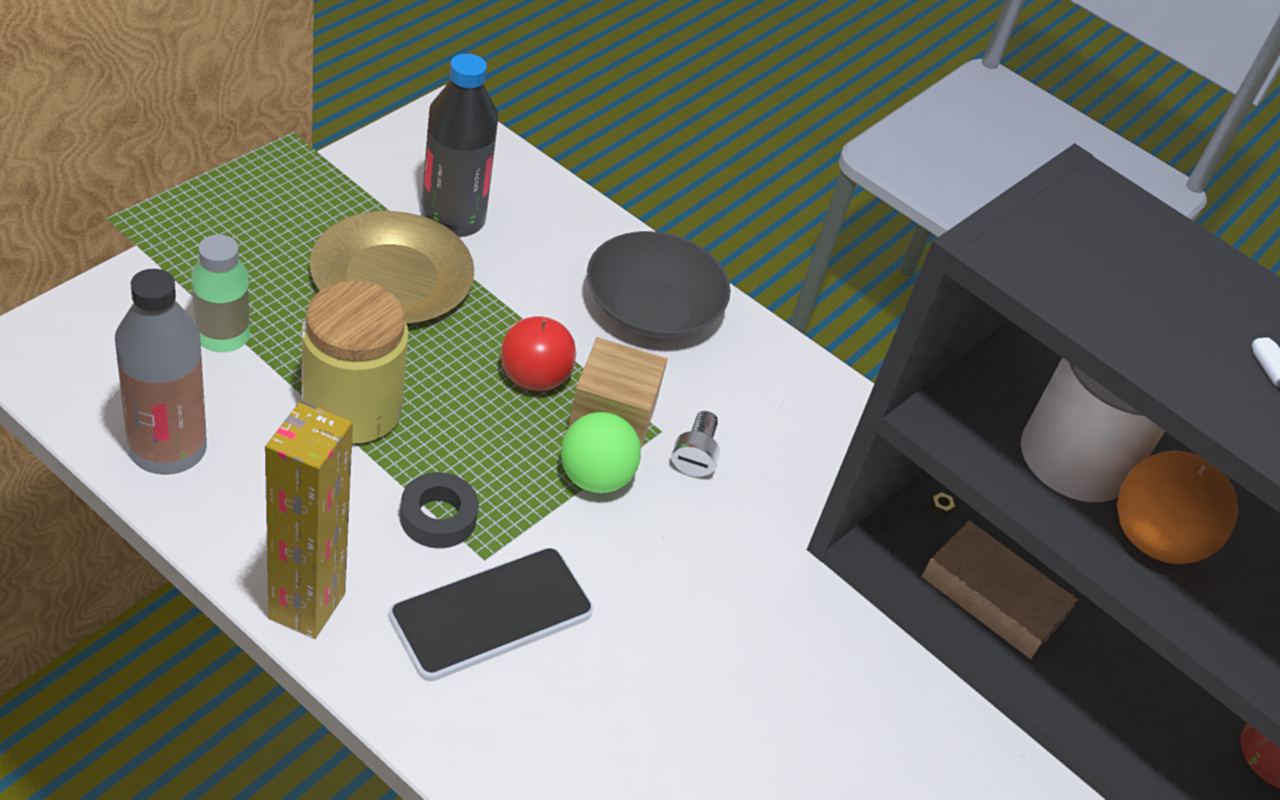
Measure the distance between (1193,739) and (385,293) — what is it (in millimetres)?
700

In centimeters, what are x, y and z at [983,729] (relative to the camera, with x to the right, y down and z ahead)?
(25.6, 24.6, 115.1)

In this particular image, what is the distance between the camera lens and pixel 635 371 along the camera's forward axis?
125.1 centimetres

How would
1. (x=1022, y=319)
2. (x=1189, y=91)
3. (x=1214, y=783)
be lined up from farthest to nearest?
1. (x=1189, y=91)
2. (x=1214, y=783)
3. (x=1022, y=319)

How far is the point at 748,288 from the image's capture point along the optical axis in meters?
2.714

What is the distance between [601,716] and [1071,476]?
0.372 m

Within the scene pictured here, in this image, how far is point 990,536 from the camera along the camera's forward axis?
1224mm

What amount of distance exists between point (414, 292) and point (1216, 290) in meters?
0.670

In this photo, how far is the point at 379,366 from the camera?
1169mm

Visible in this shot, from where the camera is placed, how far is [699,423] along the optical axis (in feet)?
4.181

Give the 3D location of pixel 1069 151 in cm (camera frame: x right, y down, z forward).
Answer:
(30.2, -17.5, 108.3)

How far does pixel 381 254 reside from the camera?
4.516 ft

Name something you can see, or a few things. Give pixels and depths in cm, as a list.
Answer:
- plate (397, 260): 137.5 cm

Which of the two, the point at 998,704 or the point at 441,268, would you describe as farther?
the point at 441,268

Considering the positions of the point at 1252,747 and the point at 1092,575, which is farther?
the point at 1252,747

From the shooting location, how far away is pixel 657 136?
2.960m

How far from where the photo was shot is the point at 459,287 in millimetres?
1351

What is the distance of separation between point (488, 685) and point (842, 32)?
247.6 centimetres
